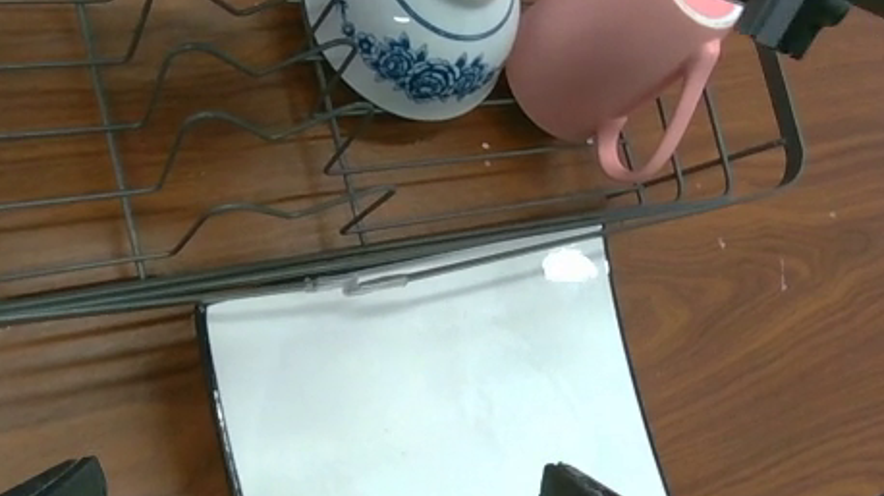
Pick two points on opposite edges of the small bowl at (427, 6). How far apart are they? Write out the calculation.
Actual span ~ 10.1 cm
Edge pixels: (316, 29), (517, 7)
Span in pixels = sqrt((517 - 316)**2 + (29 - 7)**2) = 202 px
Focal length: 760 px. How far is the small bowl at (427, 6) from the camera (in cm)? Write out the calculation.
Distance = focal length * actual span / span in pixels = 760 * 10.1 / 202 = 38.0 cm
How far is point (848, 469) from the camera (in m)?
0.537
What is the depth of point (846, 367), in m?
0.552
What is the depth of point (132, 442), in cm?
33.6
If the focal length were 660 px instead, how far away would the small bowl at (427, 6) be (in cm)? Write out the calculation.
Distance = focal length * actual span / span in pixels = 660 * 10.1 / 202 = 33.0 cm
